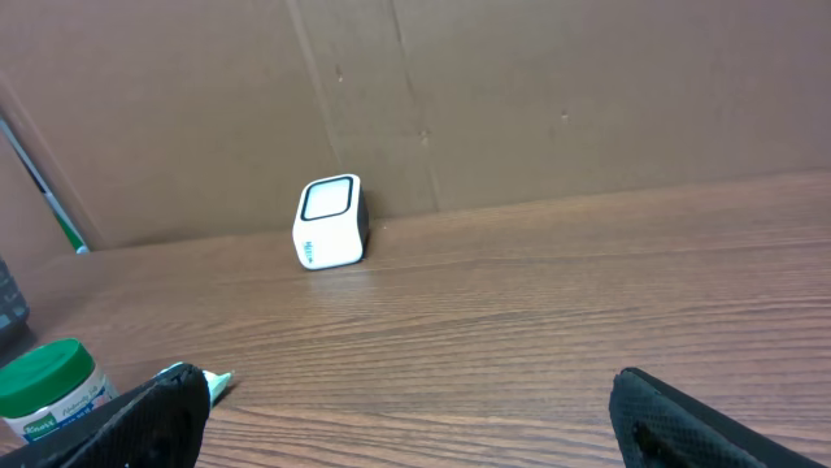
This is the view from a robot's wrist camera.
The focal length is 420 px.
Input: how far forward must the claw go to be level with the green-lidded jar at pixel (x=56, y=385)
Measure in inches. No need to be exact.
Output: Ignoring sideways offset, the green-lidded jar at pixel (x=56, y=385) is ahead of the fingertips along the gripper's pointing direction by 7 inches.
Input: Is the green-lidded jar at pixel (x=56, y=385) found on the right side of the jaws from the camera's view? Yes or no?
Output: No.
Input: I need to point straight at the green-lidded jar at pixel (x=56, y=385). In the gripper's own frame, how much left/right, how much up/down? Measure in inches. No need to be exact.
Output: To center the green-lidded jar at pixel (x=56, y=385) on the tool axis, the gripper moves 11 inches to the left and 7 inches down.
